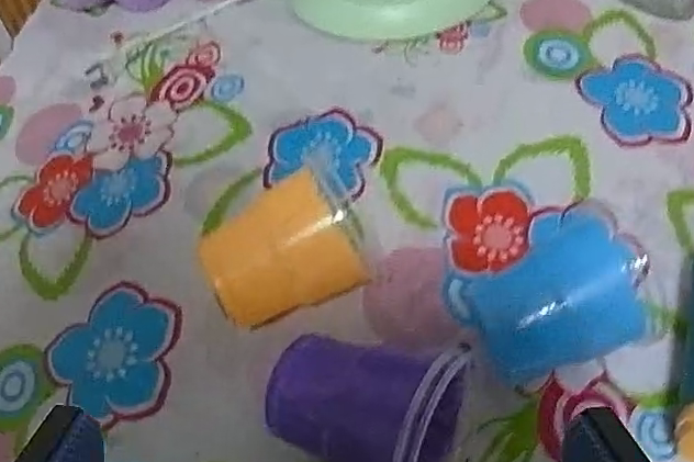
Query: Which way along the image's horizontal axis does the blue cup seen at x=564, y=304 need to go to meet the orange cup seen at x=290, y=254? Reply with left or right.
Result: left
Query: Based on the image, is the orange cup seen at x=290, y=254 less than 6.7 inches across? Write 1 for yes and 0 for no.
Result: 1
Query: Which direction, right or left, would a robot push the blue cup seen at x=564, y=304 to get it to the purple cup seen at x=376, y=413?
Result: left
